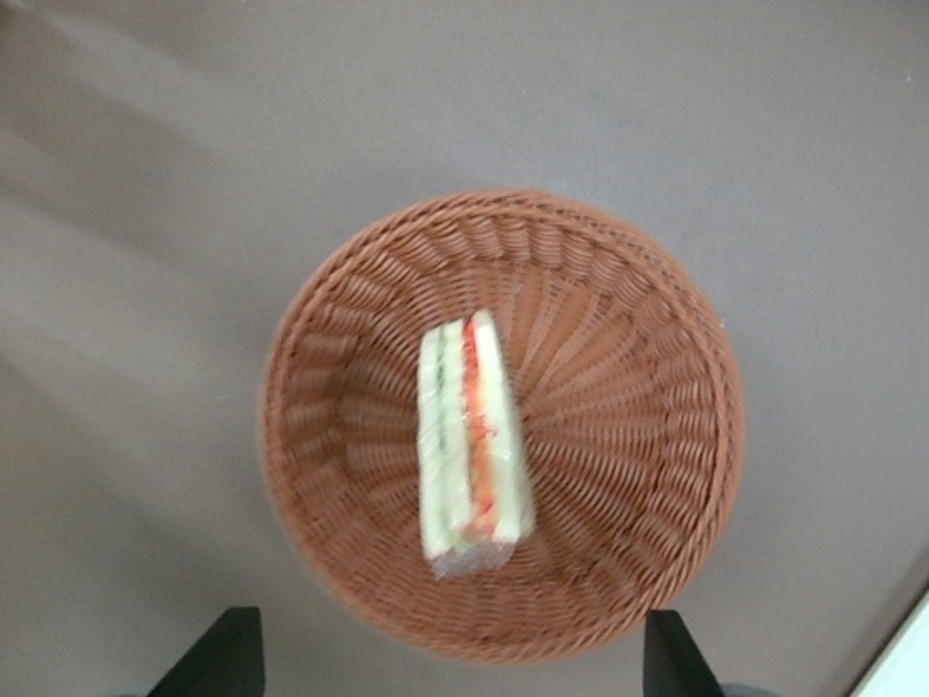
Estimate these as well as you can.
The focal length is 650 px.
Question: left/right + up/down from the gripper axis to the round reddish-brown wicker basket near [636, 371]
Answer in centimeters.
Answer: right: 9.7 centimeters, up: 3.5 centimeters

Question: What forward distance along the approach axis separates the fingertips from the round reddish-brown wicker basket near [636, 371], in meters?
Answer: ~0.262 meters

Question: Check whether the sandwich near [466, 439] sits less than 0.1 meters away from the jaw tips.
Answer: no

